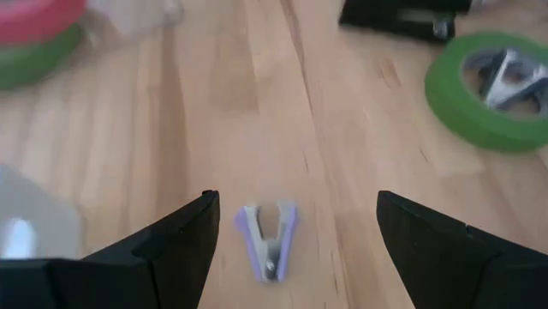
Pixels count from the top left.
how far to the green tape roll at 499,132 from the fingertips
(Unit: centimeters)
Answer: It measures 20.2 centimeters.
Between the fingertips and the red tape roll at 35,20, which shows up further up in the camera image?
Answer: In the camera image, the red tape roll at 35,20 appears further up.
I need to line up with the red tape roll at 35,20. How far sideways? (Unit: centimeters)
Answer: Best guess: 22.7 centimeters left.
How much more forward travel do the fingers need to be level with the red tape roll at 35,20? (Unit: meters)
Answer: Estimated 0.176 meters.
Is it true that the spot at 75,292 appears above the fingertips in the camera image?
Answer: No.
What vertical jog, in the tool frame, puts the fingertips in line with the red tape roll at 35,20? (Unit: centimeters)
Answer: Move the gripper 8.6 centimeters up.
